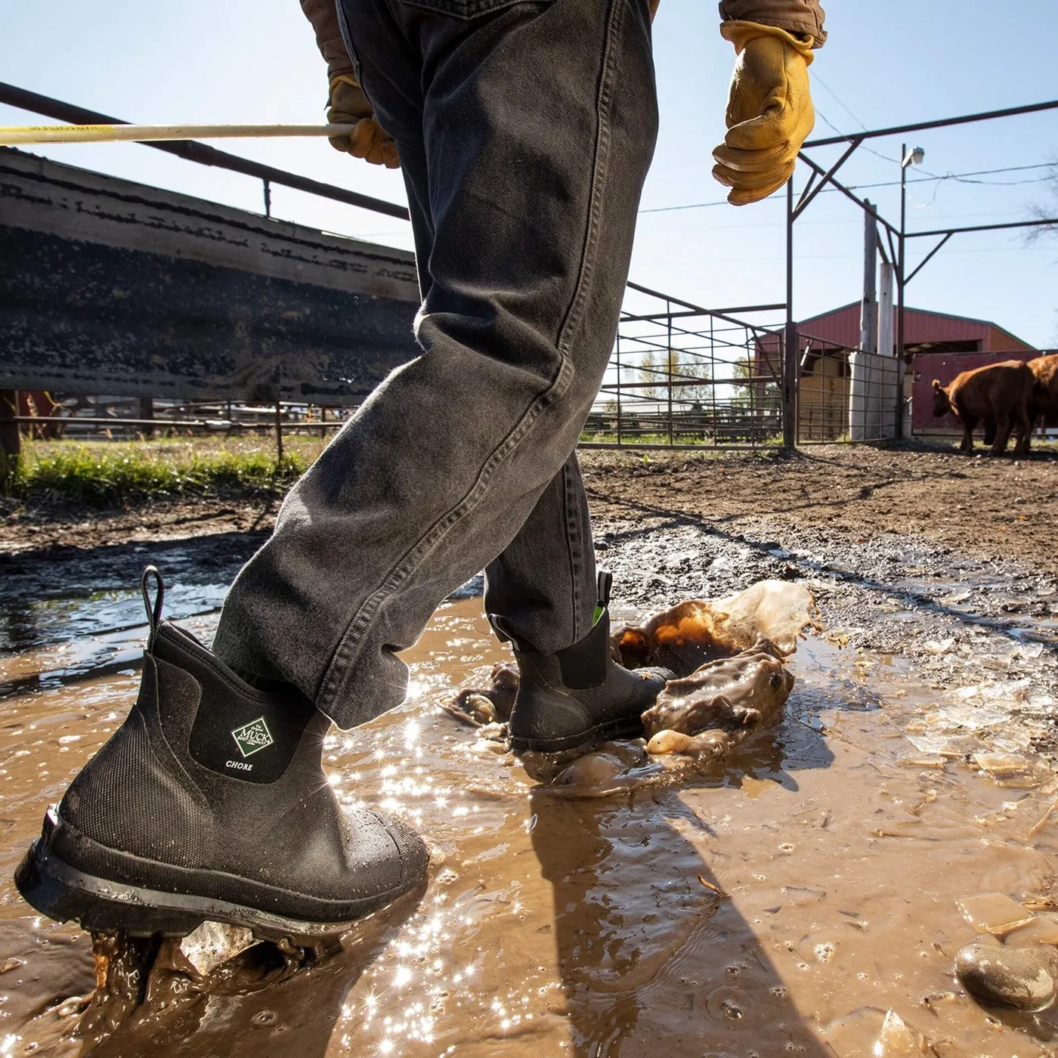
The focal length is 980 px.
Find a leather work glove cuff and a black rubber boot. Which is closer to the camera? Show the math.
Leather work glove cuff: pixel (759, 29), depth: about 89.1 cm
Black rubber boot: pixel (211, 815), depth: about 72.4 cm
Compare the depths: 72.4 < 89.1
Closer to the camera: black rubber boot
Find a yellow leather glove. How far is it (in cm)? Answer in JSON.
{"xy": [764, 110], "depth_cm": 91.2}
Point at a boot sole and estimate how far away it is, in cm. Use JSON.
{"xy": [158, 904], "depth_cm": 69.8}
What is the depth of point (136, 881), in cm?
68.9
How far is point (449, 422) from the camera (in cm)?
75.7
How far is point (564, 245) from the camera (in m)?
0.81
